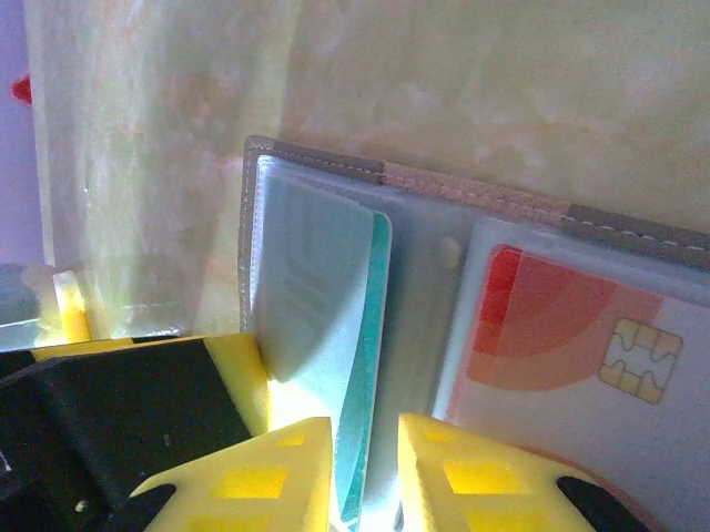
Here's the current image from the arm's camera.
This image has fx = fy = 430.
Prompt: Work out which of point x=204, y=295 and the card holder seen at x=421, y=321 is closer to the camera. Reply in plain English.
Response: Between point x=204, y=295 and the card holder seen at x=421, y=321, the one closer to the camera is the card holder seen at x=421, y=321.

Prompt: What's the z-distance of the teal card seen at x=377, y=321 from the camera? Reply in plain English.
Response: The camera is separated from the teal card seen at x=377, y=321 by 0.106 metres.

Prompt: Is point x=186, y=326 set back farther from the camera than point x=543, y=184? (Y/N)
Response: Y

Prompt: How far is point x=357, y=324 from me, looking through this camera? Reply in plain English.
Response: Seen from the camera, point x=357, y=324 lies at a depth of 0.110 metres.

